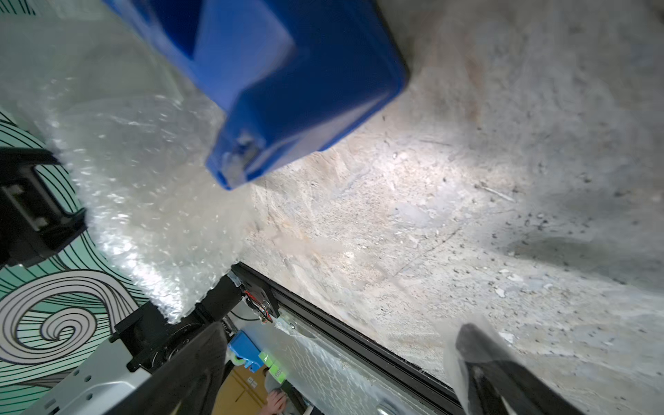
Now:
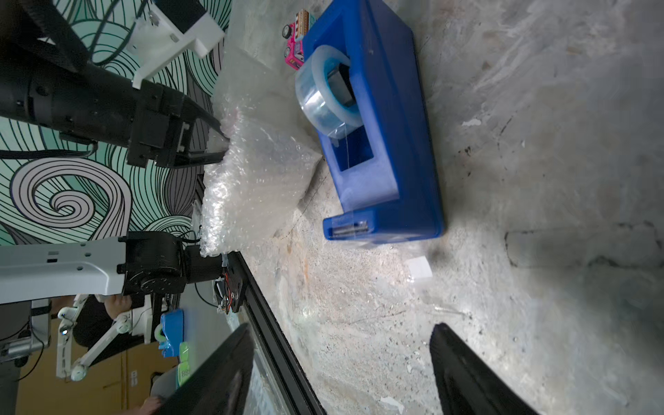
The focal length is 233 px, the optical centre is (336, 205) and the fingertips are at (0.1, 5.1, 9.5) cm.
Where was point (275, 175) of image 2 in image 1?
[178, 168]
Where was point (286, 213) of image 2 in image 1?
[246, 201]
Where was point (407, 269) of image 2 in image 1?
[434, 170]
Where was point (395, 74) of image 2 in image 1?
out of view
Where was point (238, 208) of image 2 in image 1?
[162, 245]
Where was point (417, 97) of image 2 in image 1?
out of view
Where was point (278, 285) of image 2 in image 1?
[296, 275]
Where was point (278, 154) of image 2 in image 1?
[155, 136]
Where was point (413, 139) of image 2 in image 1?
out of view
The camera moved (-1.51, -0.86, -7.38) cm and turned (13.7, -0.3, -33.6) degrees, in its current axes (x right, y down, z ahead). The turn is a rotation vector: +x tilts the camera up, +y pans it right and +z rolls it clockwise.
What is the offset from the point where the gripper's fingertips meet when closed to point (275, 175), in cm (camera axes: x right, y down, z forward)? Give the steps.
In image 1: (178, 168)
Lens distortion: small
Without the rotation = (178, 168) rotated by (-13.7, 0.3, 33.6) degrees = (217, 145)
Disparity in x = 217 - 275 = -58 px
Pixels from centre = 217 - 336 = -119 px
Depth = (focal length · move right - pixels from centre · move ahead) / disparity = (233 · (-1.51) - (-119) · (-7.38)) / (-58) = (-351.83 - 878.22) / (-58) = -1230.05 / (-58) = 21.2 cm
Right of the camera ≈ -5.6 cm
Down from the camera ≈ -2.5 cm
From the fingertips = (right, down, depth) - fingertips = (-5.6, -2.5, 21.2) - (0.1, 5.1, 9.5) = (-5.7, -7.6, 11.7) cm
Is that point where the fingertips would close? no
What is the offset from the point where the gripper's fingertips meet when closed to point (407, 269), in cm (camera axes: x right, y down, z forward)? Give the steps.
In image 1: (434, 170)
Lens distortion: small
Without the rotation = (434, 170) rotated by (-13.7, 0.3, 33.6) degrees = (424, 285)
Disparity in x = 424 - 407 = 17 px
Pixels from centre = 424 - 336 = 88 px
Depth = (focal length · move right - pixels from centre · move ahead) / disparity = (233 · (-1.51) - 88 · (-7.38)) / 17 = (-351.83 - (-649.44)) / 17 = 297.61 / 17 = 17.5 cm
Right of the camera ≈ 5.3 cm
Down from the camera ≈ 4.5 cm
From the fingertips = (right, down, depth) - fingertips = (5.3, 4.5, 17.5) - (0.1, 5.1, 9.5) = (5.2, -0.6, 8.0) cm
Is that point where the fingertips would close? no
